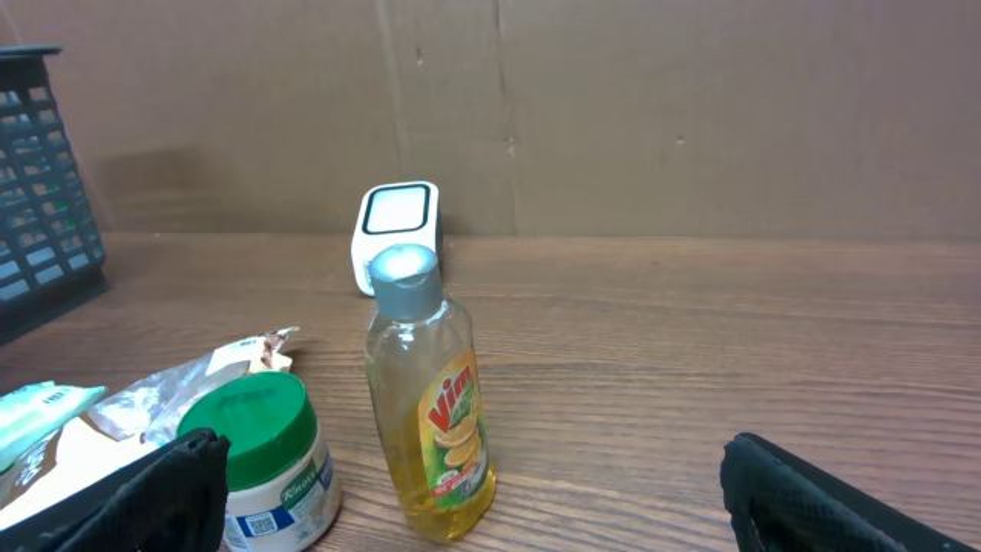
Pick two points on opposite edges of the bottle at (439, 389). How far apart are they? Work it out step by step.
Real size: about 5.1 cm
Edge pixels: (373, 400), (477, 384)
Apparent size = sqrt((477 - 373)^2 + (400 - 384)^2) = 105 px
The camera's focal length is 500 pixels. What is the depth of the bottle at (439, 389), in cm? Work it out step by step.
Depth = focal length * real size / apparent size = 500 * 5.1 / 105 = 24.3 cm
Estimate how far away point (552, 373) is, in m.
0.39
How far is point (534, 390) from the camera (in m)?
0.38
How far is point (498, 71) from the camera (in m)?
0.56
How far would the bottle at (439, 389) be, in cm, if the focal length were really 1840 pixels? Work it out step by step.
Depth = focal length * real size / apparent size = 1840 * 5.1 / 105 = 89.4 cm
